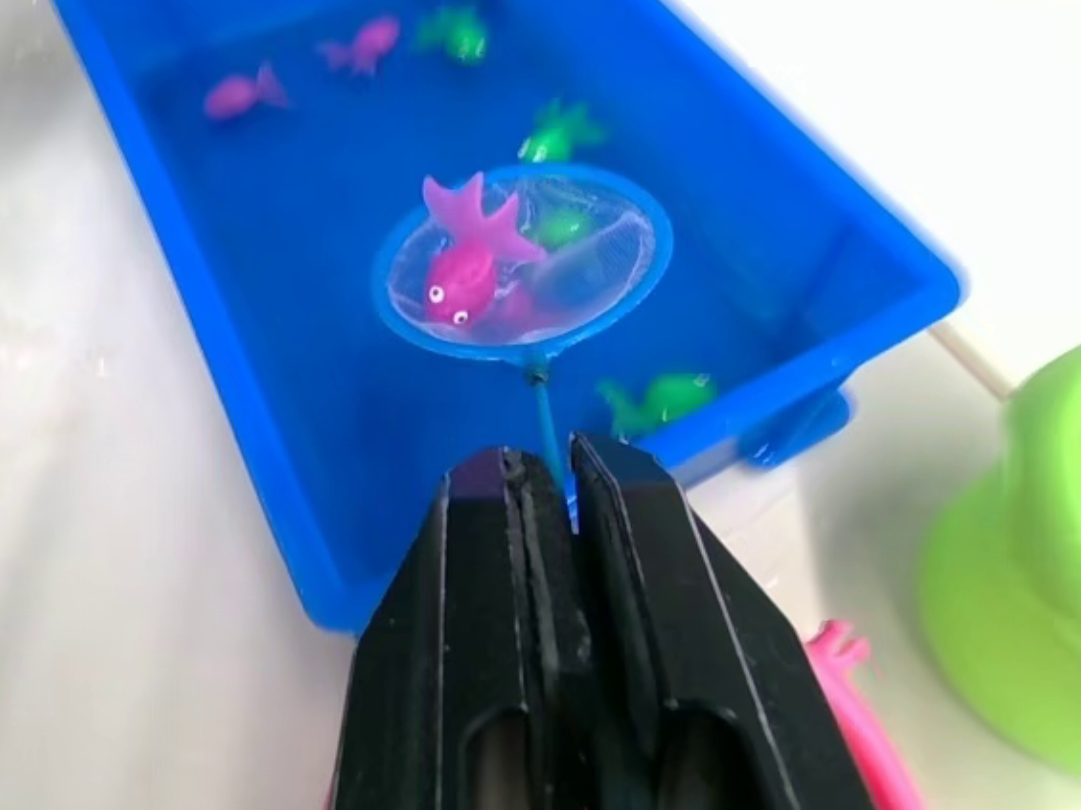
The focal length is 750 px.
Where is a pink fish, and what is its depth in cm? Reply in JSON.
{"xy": [376, 39], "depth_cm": 34.4}
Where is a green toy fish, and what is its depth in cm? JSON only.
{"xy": [453, 29], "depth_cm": 34.7}
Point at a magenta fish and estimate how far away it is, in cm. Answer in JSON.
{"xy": [460, 284], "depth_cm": 19.8}
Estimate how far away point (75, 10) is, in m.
0.282
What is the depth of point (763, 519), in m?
0.246
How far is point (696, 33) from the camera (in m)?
0.255
